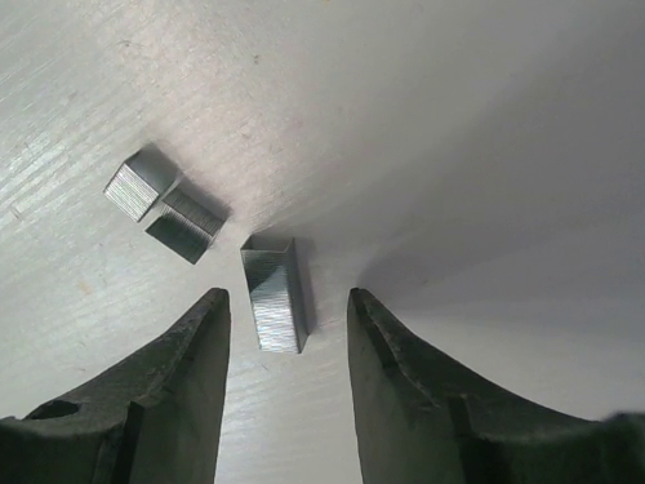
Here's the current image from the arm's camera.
Quick one: depth of the spot at pixel [417, 387]? Report lengths in centimetres. Roughly is fine. Reply in plain English.
It's about 8 centimetres away.
For this image, determine the depth of the spot at pixel [141, 374]. Report lengths in centimetres. Roughly is fine. Reply in plain English.
9 centimetres, roughly.
distance camera the spot at pixel [328, 189]
Report lengths in centimetres. Roughly is fine. Reply in plain English.
Approximately 14 centimetres.
hey which is further back, the spot at pixel [619, 182] or the spot at pixel [355, 474]
Reply in plain English.
Looks like the spot at pixel [355, 474].
What's the depth of the spot at pixel [416, 400] in this frame? Report lengths in centimetres. Roughly is fine. Reply in plain English.
About 8 centimetres from the camera.
Distance between the spot at pixel [141, 374] and the spot at pixel [417, 387] please
Report lengths in centimetres. Roughly is fine. Reply in plain English.
I get 4 centimetres.
Determine the distance from the spot at pixel [416, 400] to the spot at pixel [619, 182]. Report lengths in centimetres. Roughly is fine. Reply in plain English.
About 7 centimetres apart.
The spot at pixel [613, 336] is how far from the camera? Report lengths in centimetres. Roughly is fine. Reply in plain English.
Depth: 14 centimetres.
